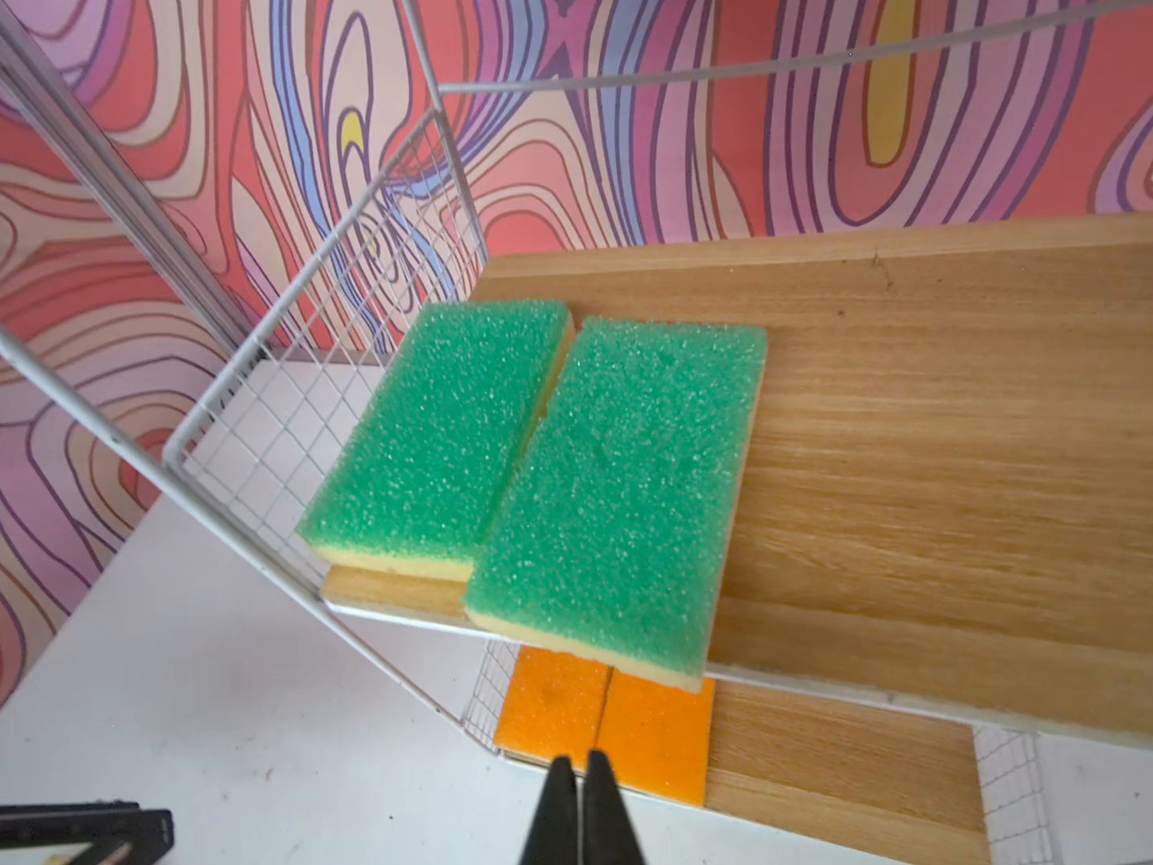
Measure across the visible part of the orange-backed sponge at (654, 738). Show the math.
True span ~ 6.8 cm
Endpoints: (599, 733), (708, 743)
Span in pixels = sqrt((708 - 599)**2 + (743 - 733)**2) = 109 px
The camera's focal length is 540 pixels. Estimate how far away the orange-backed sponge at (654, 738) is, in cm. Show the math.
Depth = focal length * true span / span in pixels = 540 * 6.8 / 109 = 33.7 cm
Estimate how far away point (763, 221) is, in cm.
45.1
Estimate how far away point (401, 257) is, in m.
0.582
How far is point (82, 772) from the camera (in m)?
0.440
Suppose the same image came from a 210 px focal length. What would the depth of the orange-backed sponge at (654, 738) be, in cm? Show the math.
Depth = focal length * true span / span in pixels = 210 * 6.8 / 109 = 13.1 cm
